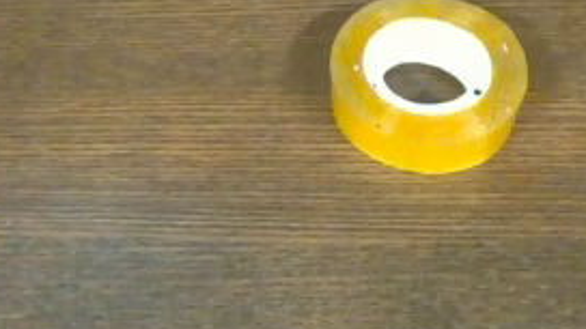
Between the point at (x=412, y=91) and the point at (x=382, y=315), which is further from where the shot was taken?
point at (x=412, y=91)
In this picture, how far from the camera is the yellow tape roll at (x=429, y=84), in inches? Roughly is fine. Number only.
9
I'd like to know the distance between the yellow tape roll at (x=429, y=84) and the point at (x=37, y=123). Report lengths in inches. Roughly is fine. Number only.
5
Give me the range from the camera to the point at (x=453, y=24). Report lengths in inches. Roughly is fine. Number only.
8
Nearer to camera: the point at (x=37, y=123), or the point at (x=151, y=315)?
point at (x=151, y=315)
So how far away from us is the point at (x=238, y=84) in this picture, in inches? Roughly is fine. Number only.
9
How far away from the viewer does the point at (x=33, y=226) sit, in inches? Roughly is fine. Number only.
8
